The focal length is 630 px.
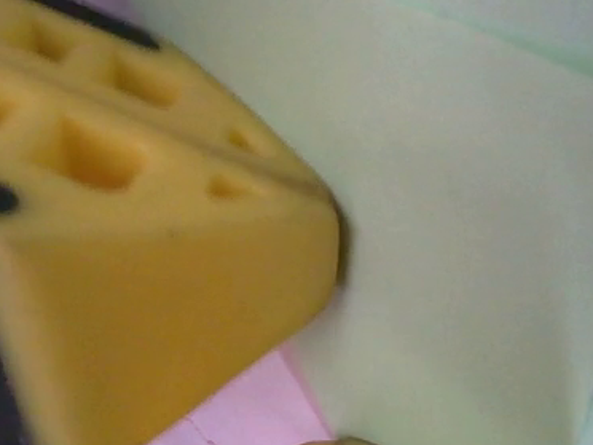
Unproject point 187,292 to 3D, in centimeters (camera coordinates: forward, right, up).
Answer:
(6.1, -1.0, -0.7)

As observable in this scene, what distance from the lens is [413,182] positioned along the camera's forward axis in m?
0.065

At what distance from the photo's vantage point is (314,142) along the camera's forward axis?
0.076 m

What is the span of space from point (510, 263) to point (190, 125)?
4.0 cm

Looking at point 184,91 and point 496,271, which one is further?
point 184,91

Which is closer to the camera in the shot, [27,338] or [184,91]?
[27,338]

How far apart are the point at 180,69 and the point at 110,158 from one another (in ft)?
0.083

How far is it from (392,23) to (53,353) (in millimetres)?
43

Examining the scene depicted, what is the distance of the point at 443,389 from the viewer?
0.071 m

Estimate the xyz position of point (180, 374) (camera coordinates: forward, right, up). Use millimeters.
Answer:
(65, -12, -16)

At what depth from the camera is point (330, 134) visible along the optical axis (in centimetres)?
7.3

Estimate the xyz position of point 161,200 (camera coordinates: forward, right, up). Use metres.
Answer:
(0.061, -0.013, 0.002)

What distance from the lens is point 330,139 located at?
0.074 metres

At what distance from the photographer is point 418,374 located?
74 millimetres

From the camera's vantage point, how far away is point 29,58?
0.237 feet

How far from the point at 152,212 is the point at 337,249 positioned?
0.083ft

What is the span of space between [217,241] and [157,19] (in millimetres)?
51

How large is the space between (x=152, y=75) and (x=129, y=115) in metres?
0.016

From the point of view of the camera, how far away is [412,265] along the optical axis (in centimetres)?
6.9

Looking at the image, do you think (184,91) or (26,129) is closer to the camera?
(26,129)

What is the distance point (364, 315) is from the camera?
79mm
